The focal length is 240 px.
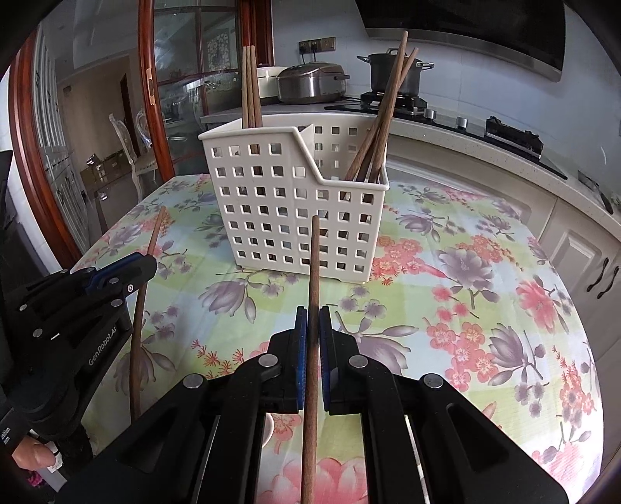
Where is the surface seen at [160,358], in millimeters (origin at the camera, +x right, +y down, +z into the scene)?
(-136, 92, 169)

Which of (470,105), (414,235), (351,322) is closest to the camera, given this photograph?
(351,322)

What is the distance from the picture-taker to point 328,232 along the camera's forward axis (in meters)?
0.198

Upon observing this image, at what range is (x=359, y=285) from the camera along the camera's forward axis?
0.763ft

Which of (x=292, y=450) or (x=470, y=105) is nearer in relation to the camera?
(x=292, y=450)

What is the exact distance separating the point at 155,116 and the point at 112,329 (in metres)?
1.333

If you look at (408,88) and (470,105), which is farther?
(470,105)

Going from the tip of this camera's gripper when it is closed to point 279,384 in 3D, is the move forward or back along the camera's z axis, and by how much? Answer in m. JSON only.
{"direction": "back", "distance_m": 0.061}

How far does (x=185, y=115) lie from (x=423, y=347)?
1.540 metres

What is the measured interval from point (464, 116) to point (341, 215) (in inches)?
42.45

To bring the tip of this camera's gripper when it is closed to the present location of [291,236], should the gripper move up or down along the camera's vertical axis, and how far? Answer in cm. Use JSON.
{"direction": "up", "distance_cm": 5.4}

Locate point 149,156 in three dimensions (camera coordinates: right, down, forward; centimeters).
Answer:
(-179.5, -110.7, 202.7)

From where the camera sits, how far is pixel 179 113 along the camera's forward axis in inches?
41.31

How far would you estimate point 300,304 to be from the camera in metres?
0.217

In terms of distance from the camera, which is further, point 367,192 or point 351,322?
point 351,322

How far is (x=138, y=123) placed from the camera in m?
2.150

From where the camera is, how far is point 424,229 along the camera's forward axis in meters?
0.305

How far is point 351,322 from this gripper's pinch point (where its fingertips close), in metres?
0.081

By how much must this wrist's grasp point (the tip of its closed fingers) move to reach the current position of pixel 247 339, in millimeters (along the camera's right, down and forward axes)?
(-56, 34, 60)

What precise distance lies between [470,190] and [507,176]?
11.6 centimetres

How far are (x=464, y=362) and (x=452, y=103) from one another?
44.27 inches

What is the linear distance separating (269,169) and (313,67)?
0.985 meters

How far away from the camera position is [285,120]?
8.32 inches

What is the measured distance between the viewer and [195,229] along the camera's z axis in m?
0.322

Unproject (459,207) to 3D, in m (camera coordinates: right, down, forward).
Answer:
(0.257, -0.084, 0.356)

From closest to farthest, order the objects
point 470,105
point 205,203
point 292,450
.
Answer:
point 292,450
point 205,203
point 470,105

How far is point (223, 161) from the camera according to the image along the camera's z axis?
0.171 m
